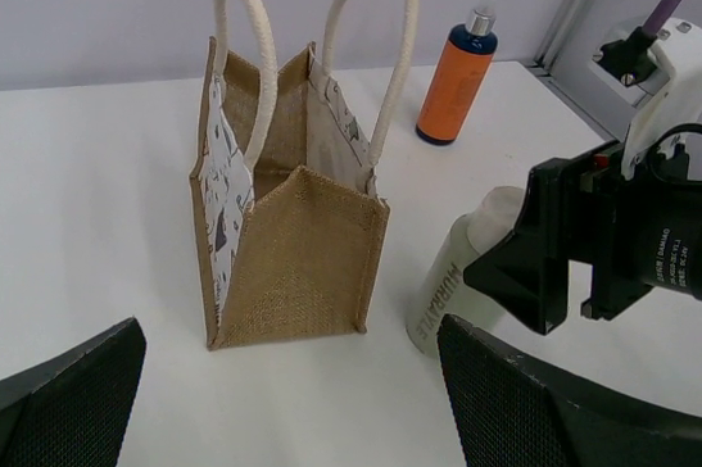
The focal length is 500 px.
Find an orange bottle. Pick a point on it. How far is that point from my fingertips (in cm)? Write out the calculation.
Where the fingertips would meet: at (289, 329), depth ≈ 14.9 cm
Orange bottle: at (469, 50), depth ≈ 55.4 cm
Ahead = object depth − fingertip depth = 55.4 − 14.9 = 40.5 cm
Right of the fingertips ≈ 19.4 cm
Down from the fingertips ≈ -26.1 cm
Distance = √(ahead² + right² + down²) = √(40.5² + 19.4² + (-26.1)²) = 51.9 cm
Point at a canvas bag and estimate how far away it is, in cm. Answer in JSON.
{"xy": [289, 211], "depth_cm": 37.4}
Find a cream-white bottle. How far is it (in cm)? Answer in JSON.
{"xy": [478, 232], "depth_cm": 33.6}
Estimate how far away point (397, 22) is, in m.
0.737
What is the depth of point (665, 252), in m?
0.245
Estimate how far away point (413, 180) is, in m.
0.593
